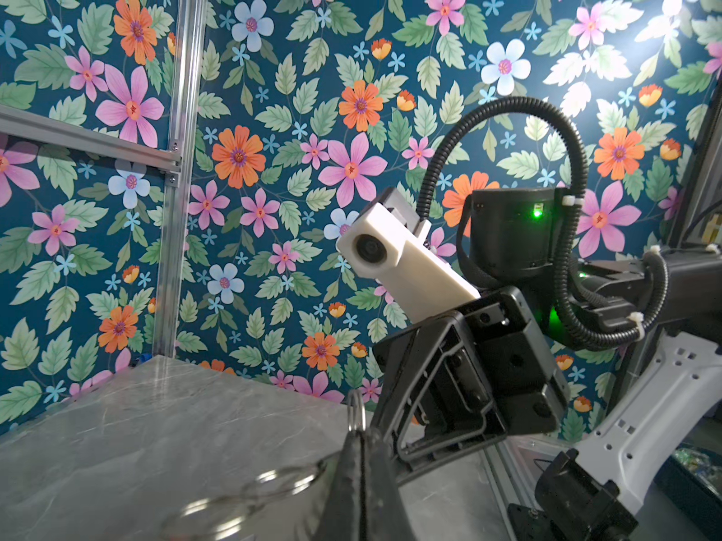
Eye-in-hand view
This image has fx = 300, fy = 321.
<question>Say the depth of the point at (477, 144).</question>
<answer>59.9 centimeters</answer>
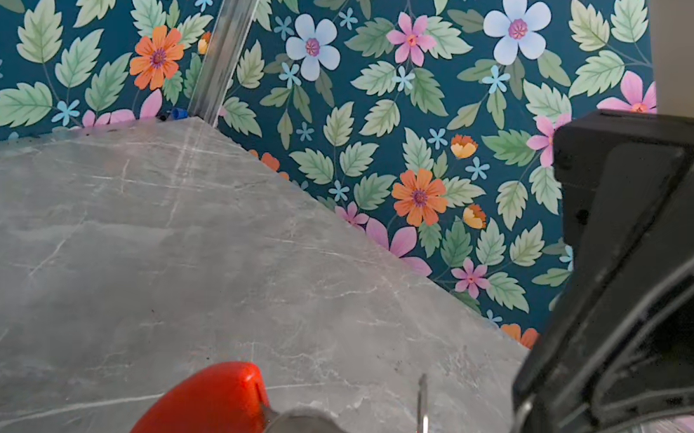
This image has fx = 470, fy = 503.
<question>Say the depth of the point at (26, 45).</question>
<answer>52.6 centimeters</answer>
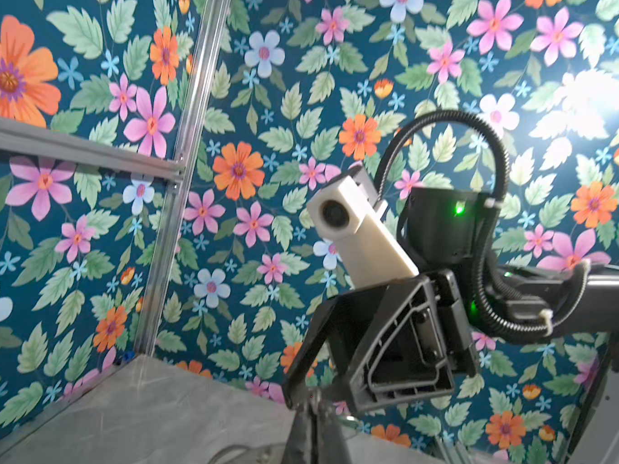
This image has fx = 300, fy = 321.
<question>Say the depth of the point at (509, 89).</question>
<answer>62.4 centimeters</answer>
